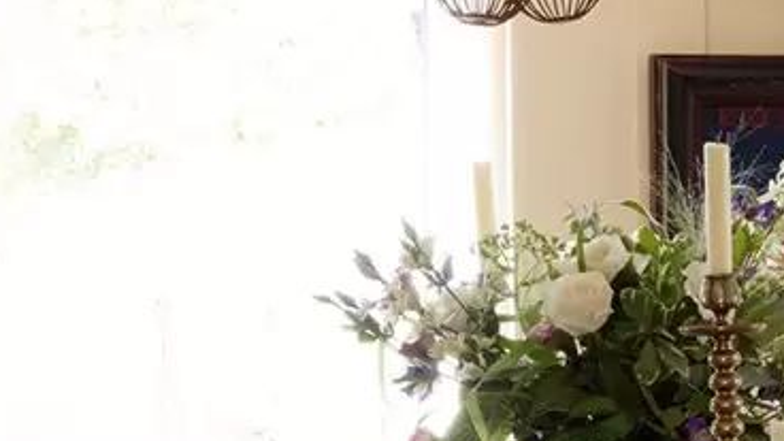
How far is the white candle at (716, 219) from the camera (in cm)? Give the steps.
Endpoints: (718, 142), (718, 278)
Real size ~ 13.9 cm
Size in the image = 278 - 142 = 136 px
Focal length ~ 3650 px
Depth = focal length * real size / size in the image = 3650 * 13.9 / 136 = 373.1 cm
